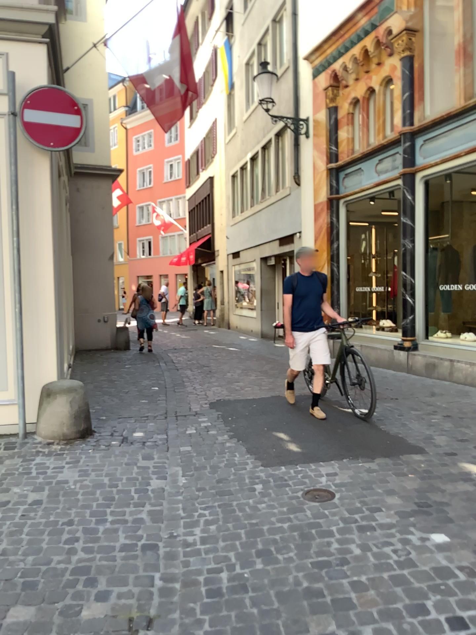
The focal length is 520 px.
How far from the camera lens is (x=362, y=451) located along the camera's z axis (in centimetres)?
405

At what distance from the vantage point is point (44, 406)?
14.8 feet

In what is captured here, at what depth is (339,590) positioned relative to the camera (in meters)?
2.28

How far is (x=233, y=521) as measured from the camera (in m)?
2.98

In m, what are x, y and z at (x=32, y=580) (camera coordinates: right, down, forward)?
(-0.95, 1.21, 2.40)

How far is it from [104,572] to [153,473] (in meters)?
1.25

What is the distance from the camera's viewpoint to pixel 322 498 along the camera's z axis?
321 cm

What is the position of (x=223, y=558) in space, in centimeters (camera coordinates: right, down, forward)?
(-8, 120, 259)

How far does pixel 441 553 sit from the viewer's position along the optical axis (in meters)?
2.53

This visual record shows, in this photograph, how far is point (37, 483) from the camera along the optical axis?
3488 millimetres

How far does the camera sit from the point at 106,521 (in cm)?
298

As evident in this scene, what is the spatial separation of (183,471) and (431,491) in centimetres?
167

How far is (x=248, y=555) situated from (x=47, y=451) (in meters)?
2.18

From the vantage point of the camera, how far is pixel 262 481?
3533mm

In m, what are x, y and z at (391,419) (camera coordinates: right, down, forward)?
(1.44, 0.97, 4.93)
